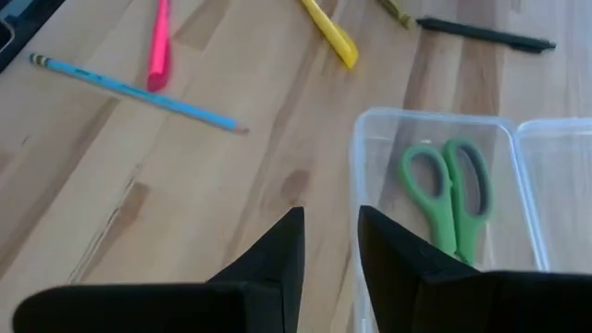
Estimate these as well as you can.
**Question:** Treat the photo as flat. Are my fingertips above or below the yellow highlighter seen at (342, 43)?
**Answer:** below

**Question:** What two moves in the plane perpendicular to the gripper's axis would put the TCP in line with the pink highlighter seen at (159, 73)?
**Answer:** left: 12.6 cm; up: 4.3 cm

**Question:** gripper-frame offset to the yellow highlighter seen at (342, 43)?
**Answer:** right: 2.7 cm; up: 6.8 cm; forward: 20.0 cm

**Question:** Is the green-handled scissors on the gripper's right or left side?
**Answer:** right

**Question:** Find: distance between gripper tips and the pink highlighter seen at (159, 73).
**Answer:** 20.6 cm

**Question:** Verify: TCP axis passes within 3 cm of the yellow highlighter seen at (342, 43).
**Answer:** no

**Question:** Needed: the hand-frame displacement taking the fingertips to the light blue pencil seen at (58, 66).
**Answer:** left: 20.7 cm; up: 5.0 cm; forward: 15.9 cm

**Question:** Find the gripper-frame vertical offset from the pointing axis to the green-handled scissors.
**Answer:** down: 6.2 cm

